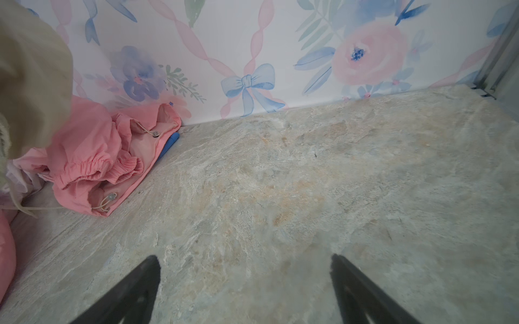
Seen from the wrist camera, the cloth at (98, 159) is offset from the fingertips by 28 cm to the left.
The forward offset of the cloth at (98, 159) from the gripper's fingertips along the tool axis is 25 cm.
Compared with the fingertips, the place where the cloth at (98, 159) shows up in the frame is higher.
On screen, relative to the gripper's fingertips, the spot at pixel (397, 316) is lower.
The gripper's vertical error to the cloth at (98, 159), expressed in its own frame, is 7 cm down.
